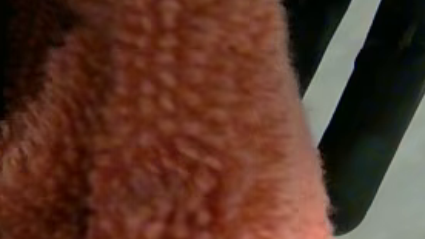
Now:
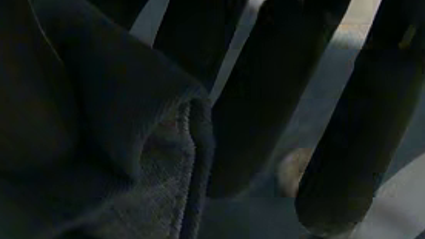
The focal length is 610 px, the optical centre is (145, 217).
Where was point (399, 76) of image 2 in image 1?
on the gripper
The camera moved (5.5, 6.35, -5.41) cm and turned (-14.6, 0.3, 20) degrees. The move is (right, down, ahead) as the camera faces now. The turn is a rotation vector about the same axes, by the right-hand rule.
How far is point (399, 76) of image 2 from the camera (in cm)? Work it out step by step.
Match in image 1: it moves with the camera, so can't triangulate
Estimated depth: about 11.6 cm
